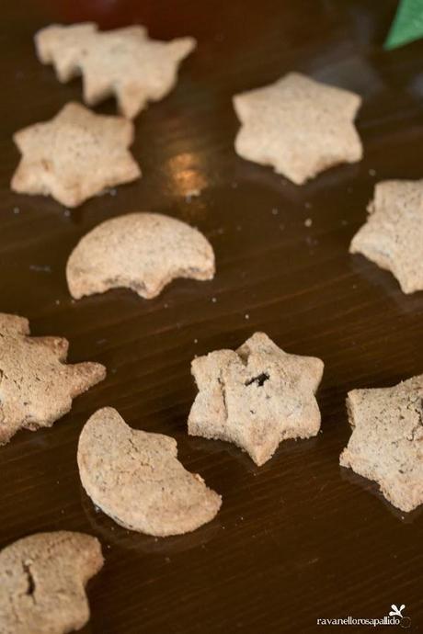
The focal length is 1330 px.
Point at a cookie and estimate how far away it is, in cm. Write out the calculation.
Location: (114, 62)
Edge pixels: (37, 47), (177, 74)
Size in the image = √((177 − 37)² + (74 − 47)²) = 143 px
Physical size ≈ 5.8 cm
Distance from the camera = focal length × physical size ÷ size in the image = 1330 × 5.8 ÷ 143 = 53.9 cm
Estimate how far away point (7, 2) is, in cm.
58.1
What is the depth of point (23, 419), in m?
0.453
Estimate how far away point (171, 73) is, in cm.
54.3
